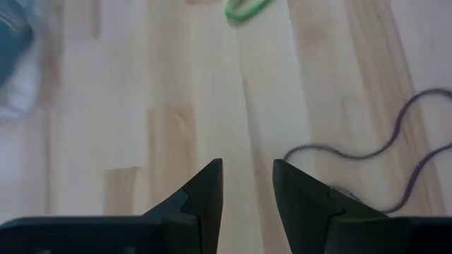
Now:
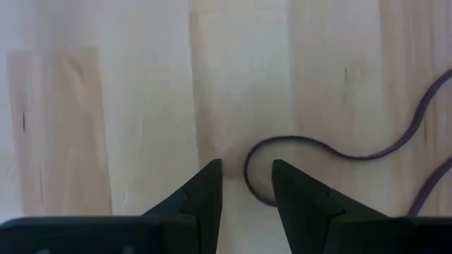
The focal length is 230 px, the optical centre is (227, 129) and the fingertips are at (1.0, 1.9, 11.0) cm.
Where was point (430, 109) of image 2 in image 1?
[405, 122]
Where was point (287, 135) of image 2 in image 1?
[309, 144]
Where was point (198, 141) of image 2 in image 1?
[251, 153]
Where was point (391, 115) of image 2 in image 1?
[378, 128]
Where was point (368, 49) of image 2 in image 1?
[354, 87]
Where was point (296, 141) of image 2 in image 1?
[316, 149]
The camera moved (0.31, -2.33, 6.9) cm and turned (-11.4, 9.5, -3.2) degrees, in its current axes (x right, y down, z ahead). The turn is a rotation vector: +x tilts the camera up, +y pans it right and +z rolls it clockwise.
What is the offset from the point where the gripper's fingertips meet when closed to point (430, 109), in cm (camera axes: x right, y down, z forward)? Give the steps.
In image 1: (405, 122)
Lens distortion: small
Without the rotation = (405, 122) rotated by (11.4, -9.5, 3.2) degrees = (355, 87)
Parallax in x = 355 - 430 = -75 px
Pixels from centre = 355 - 227 = 128 px
Depth = (focal length * move right - pixels from centre * move ahead) / parallax = (230 * 0.31 - 128 * 6.9) / (-75) = (71.3 - 883.2) / (-75) = -811.9 / (-75) = 10.8 cm
Right of the camera ~ 9.7 cm
Down from the camera ~ -1.0 cm
Offset = (right, down, depth) - fingertips = (9.7, -1.0, 10.8) - (1.0, 1.9, 11.0) = (8.7, -2.9, -0.2) cm
Is that point where the fingertips would close? no
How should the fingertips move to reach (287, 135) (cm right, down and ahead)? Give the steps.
In image 1: (309, 144)
Lens distortion: small
Without the rotation = (309, 144) rotated by (11.4, -9.5, 3.2) degrees = (269, 102)
Parallax in y = 102 - 135 = -33 px
Pixels from centre = 102 - 129 = -27 px
Depth = (focal length * move down - pixels from centre * move ahead) / parallax = (230 * (-2.33) - (-27) * 6.9) / (-33) = (-535.9 - (-186.3)) / (-33) = -349.6 / (-33) = 10.6 cm
Right of the camera = (x - centre x) * depth / focal length = (287 - 227) * 10.6 / 230 = 2.8 cm
Down from the camera = (y - centre y) * depth / focal length = (135 - 129) * 10.6 / 230 = 0.3 cm
Offset = (right, down, depth) - fingertips = (2.8, 0.3, 10.6) - (1.0, 1.9, 11.0) = (1.8, -1.6, -0.4) cm
Is that point where the fingertips would close? maybe
